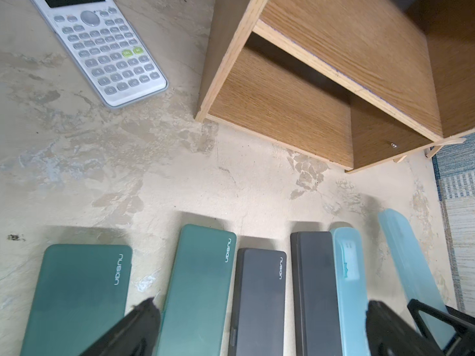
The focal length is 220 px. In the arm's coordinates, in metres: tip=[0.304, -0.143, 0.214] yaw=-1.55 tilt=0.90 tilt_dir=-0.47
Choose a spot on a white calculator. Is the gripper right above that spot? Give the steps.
White calculator: at (104, 50)
Going straight down, the gripper lands at: (184, 280)
Offset right in the image: about -0.112 m
Offset up in the image: about 0.241 m
Image right, in the arm's axes = (cos(yaw), sin(yaw)) = (cos(-1.55), sin(-1.55)) = (0.021, -1.000)
Image up, in the arm's axes = (-sin(yaw), cos(yaw)) = (1.000, 0.021)
Move = offset right * image right + offset up * image up = -0.112 * (0.021, -1.000) + 0.241 * (1.000, 0.021) = (0.239, 0.117) m
Goal = tip + move = (0.304, -0.143) + (0.239, 0.117) = (0.543, -0.026) m
Length of the move = sqrt(0.239^2 + 0.117^2) = 0.266 m
Lined up (within 0.02 m)? 0.266 >= 0.02, so no
